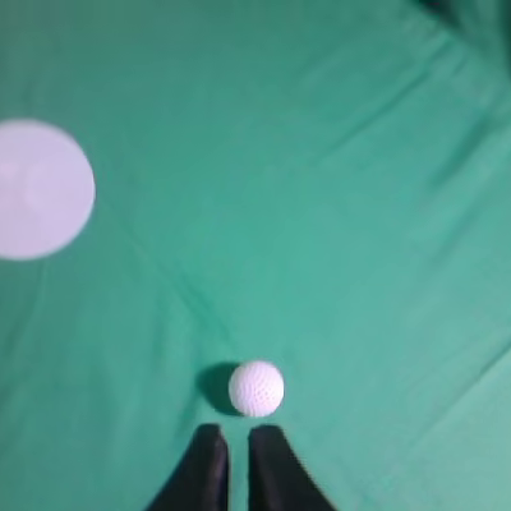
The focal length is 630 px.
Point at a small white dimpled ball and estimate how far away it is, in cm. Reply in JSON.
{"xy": [256, 383], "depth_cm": 43.9}
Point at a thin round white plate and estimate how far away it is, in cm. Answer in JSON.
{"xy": [21, 188], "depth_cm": 53.2}
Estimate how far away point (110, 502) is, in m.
0.444
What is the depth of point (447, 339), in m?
0.489
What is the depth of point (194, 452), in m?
0.102
